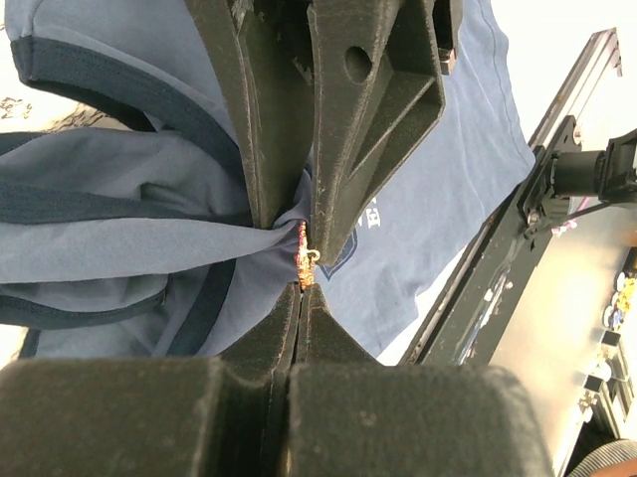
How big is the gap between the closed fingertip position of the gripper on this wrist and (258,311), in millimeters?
58

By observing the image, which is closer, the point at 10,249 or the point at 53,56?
the point at 10,249

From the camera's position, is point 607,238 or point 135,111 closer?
point 135,111

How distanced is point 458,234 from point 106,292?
0.344 meters

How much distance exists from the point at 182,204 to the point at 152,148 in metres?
0.031

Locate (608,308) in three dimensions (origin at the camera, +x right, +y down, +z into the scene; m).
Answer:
(0.600, 0.136, 0.805)

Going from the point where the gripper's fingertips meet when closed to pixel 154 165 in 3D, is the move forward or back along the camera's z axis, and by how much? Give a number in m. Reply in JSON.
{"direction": "forward", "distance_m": 0.031}

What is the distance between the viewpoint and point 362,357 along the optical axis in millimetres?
81

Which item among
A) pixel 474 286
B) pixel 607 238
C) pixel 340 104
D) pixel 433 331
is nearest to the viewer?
pixel 340 104

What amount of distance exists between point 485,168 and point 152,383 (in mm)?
470

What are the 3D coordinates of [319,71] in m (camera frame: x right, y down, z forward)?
(0.000, -0.048, 0.109)

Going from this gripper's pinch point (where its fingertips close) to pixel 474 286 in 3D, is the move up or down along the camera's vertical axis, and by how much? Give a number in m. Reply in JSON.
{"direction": "down", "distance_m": 0.034}

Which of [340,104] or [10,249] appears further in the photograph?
[10,249]

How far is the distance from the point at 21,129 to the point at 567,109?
663 mm

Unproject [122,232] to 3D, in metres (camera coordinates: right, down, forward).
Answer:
(-0.077, -0.004, 0.152)

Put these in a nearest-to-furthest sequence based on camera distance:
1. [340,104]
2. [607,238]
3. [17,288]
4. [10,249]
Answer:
[340,104] → [10,249] → [17,288] → [607,238]

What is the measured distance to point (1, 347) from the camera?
192mm

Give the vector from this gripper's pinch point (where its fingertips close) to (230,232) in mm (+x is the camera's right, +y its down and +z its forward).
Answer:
(-30, -23, 8)

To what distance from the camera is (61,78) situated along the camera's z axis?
7.00 inches

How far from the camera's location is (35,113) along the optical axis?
0.190m

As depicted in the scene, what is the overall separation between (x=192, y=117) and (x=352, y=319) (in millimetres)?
220

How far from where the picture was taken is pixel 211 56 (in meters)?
0.125

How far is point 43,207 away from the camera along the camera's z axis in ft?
0.503

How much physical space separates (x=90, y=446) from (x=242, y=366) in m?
0.045

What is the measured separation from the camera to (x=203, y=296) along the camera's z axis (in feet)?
0.741

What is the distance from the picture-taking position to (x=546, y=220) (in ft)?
1.797

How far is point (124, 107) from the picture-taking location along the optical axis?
200 mm
